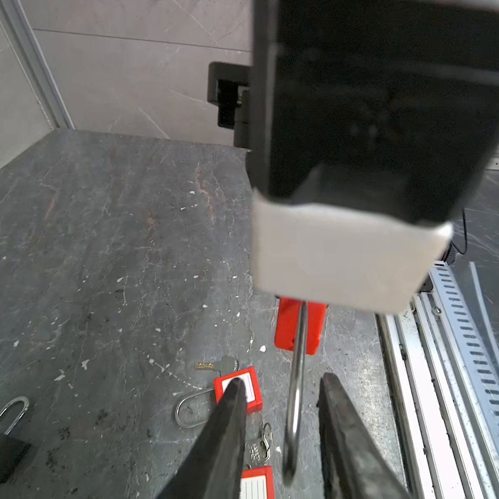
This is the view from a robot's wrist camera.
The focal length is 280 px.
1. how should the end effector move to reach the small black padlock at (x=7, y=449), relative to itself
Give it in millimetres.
248 millimeters left, 189 millimeters down and 88 millimeters forward.
